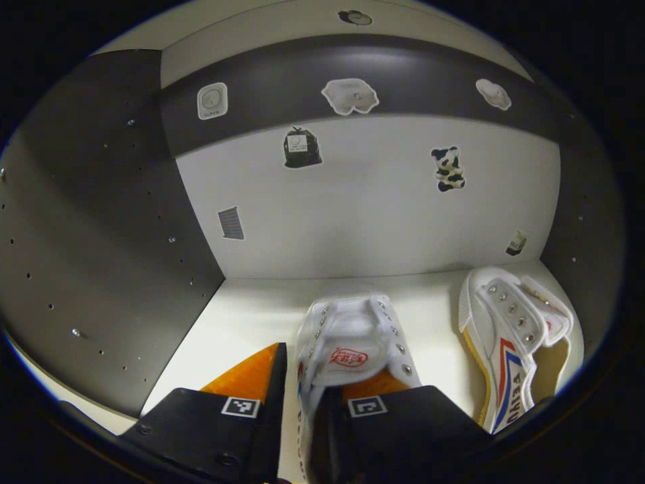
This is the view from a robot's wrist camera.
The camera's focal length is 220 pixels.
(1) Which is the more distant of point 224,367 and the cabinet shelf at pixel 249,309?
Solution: The cabinet shelf at pixel 249,309.
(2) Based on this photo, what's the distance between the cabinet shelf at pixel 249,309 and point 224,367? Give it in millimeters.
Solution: Approximately 89 millimeters.
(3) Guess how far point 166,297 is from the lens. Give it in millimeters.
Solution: Approximately 177 millimeters.
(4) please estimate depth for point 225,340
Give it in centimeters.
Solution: Approximately 19.4 centimeters.
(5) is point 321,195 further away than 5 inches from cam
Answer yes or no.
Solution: Yes.
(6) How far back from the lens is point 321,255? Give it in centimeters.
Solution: Approximately 24.7 centimeters.
